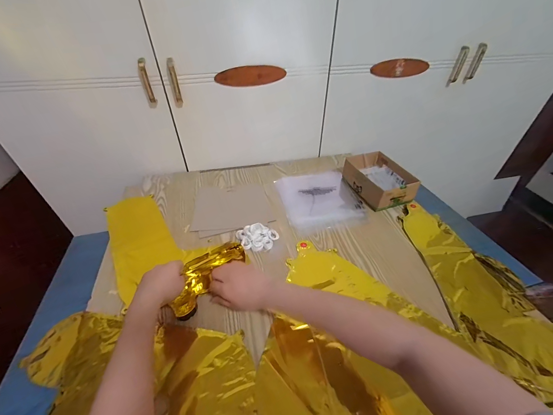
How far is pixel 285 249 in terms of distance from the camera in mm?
554

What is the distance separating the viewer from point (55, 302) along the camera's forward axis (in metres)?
0.477

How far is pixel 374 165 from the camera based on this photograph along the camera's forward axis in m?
0.764

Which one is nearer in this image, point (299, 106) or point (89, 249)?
point (89, 249)

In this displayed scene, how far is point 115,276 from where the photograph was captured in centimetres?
49.3

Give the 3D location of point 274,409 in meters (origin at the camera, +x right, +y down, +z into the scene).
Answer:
(-0.003, 0.283, 0.341)

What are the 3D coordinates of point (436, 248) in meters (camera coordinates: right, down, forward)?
(0.368, 0.093, 0.560)

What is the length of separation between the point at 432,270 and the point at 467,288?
6.5 centimetres

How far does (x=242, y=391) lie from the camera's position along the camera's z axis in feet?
1.162

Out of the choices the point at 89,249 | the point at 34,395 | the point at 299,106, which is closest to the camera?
the point at 34,395

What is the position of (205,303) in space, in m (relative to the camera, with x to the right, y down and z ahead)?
(-0.135, 0.181, 0.460)

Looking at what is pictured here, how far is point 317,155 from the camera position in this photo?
882 millimetres

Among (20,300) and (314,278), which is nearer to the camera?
(314,278)

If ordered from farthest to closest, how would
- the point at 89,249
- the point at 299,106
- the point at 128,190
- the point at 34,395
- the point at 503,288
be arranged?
the point at 299,106 > the point at 128,190 > the point at 89,249 > the point at 503,288 > the point at 34,395

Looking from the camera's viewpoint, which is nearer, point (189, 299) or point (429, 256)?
point (189, 299)

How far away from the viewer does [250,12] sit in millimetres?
611

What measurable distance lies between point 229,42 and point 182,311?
2.193ft

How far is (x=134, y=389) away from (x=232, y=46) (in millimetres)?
749

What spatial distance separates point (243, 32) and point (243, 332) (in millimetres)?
714

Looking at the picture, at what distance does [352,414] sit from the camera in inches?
13.35

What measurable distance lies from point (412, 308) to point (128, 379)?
1.489 feet

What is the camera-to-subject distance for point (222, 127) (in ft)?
2.574

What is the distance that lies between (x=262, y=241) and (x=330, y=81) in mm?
535
